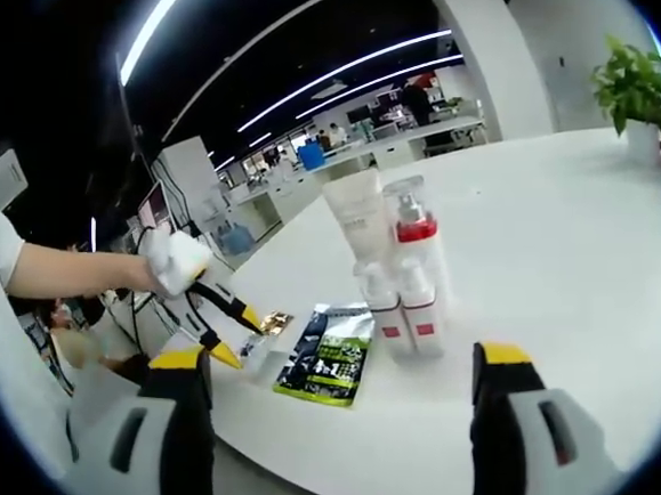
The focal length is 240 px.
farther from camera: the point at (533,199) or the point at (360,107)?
The point at (360,107).
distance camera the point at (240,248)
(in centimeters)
349.3cm.
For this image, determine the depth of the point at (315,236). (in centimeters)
69.2cm.
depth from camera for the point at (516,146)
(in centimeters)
67.1cm.
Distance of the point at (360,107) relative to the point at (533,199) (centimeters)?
517.6cm.
